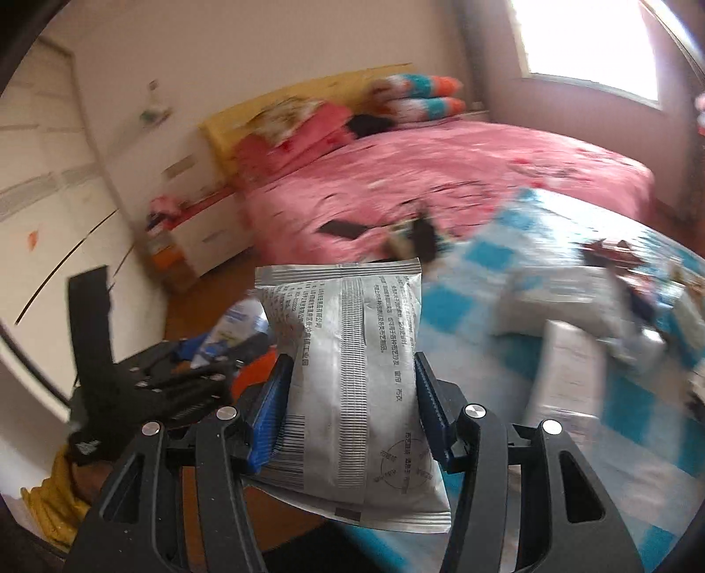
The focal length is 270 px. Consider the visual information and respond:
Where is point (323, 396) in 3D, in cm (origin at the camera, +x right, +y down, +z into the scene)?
(-1.2, 4.0, 9.9)

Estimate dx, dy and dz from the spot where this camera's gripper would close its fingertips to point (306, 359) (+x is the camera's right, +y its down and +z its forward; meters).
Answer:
(-0.021, -0.009, -0.022)

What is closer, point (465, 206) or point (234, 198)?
point (465, 206)

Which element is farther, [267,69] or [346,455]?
[267,69]

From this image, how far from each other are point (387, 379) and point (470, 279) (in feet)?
0.751

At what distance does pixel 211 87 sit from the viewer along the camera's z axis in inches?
52.57

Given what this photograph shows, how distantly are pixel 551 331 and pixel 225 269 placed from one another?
6.175 ft

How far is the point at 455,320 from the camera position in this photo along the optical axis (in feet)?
0.838

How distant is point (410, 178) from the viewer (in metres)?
0.869

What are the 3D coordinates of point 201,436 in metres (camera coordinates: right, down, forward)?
(-0.044, 0.041, 0.060)

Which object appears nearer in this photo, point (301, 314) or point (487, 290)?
point (301, 314)

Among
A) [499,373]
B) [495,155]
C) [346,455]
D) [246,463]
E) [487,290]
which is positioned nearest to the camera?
[246,463]

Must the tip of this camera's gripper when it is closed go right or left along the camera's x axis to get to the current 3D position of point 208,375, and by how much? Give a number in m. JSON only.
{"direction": "left", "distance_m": 0.083}

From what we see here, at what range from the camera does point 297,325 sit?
121 millimetres

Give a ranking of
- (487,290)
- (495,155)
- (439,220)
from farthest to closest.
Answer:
(495,155), (439,220), (487,290)

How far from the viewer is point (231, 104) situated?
4.873 feet

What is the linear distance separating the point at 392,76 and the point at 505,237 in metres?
1.871

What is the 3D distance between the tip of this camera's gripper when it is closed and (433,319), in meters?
0.157

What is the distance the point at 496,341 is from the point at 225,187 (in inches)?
78.77

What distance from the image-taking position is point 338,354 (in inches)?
4.31

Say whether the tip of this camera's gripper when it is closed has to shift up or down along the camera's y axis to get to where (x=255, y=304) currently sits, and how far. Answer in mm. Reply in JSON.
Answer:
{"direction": "up", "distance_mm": 26}

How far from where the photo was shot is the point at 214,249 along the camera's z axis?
1.612 metres

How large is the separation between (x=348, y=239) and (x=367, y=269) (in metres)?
0.503

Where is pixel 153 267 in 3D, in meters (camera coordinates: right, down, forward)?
(-1.545, -0.184, 1.652)

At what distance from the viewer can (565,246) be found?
0.944ft

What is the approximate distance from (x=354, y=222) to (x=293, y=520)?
875 mm

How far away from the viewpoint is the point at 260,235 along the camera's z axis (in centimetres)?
109.9
